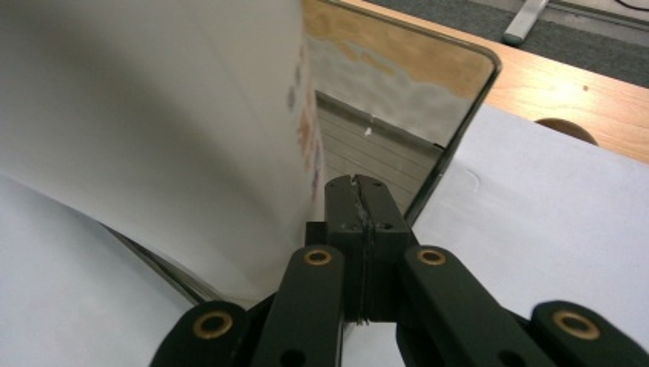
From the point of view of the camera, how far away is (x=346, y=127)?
0.226 meters

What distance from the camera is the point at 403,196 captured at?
19.8cm

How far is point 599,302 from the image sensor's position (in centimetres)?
16.2

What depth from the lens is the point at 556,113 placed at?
243mm

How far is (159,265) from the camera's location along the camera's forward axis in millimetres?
189

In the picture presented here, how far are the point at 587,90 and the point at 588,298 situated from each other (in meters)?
0.171

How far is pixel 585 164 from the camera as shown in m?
0.199

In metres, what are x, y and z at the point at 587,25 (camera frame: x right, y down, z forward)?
(0.926, -0.556, 1.163)

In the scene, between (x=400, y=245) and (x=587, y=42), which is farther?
(x=587, y=42)

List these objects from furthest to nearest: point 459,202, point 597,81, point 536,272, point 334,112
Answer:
point 597,81 > point 334,112 > point 459,202 > point 536,272

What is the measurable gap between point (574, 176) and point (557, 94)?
91 mm

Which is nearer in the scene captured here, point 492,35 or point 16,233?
point 16,233

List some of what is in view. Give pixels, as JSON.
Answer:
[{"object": "white bottle", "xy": [153, 115]}, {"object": "clear basket wall", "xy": [398, 98]}]

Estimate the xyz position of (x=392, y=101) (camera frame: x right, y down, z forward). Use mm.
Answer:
(43, -51, 208)

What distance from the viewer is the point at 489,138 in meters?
0.214

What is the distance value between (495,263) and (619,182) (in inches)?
3.66

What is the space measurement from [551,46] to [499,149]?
1.220 m

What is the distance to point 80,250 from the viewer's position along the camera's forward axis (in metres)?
0.199
